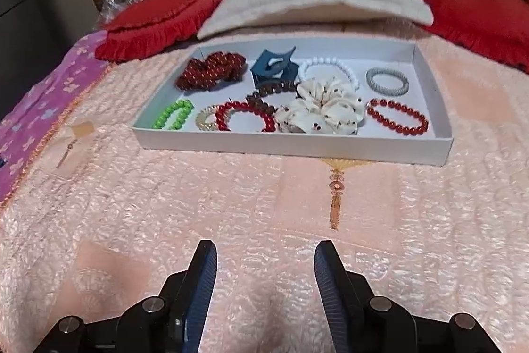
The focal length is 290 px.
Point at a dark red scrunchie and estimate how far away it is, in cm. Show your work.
Pixel: (211, 70)
Edges: (175, 81), (246, 61)
Apparent size = √((246 - 175)² + (81 - 61)²) = 74 px
Real size ≈ 10.3 cm
Distance = focal length · real size / apparent size = 290 · 10.3 / 74 = 40.4 cm
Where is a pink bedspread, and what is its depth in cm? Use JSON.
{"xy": [259, 209], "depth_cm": 24.4}
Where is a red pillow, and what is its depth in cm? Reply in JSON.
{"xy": [159, 22], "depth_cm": 51.0}
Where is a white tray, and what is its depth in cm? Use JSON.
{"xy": [291, 148], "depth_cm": 26.9}
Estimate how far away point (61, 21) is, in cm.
131.5
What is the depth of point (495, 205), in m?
0.20
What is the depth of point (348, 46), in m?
0.37
